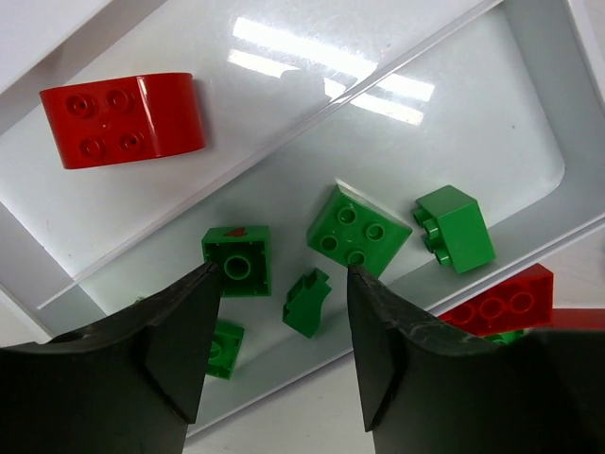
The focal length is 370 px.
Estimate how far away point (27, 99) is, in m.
0.167
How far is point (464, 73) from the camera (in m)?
0.174
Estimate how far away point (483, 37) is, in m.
0.168
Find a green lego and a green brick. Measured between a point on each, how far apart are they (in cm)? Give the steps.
Green lego: pixel (450, 218), depth ≈ 16.5 cm
Green brick: pixel (352, 231), depth ≈ 18.0 cm
Difference in the image plane ≈ 4.2 cm
Depth difference = 18.0 - 16.5 = 1.5 cm
Distance = √(difference in the image plane² + depth difference²) = √(4.2² + 1.5²) = 4.5 cm
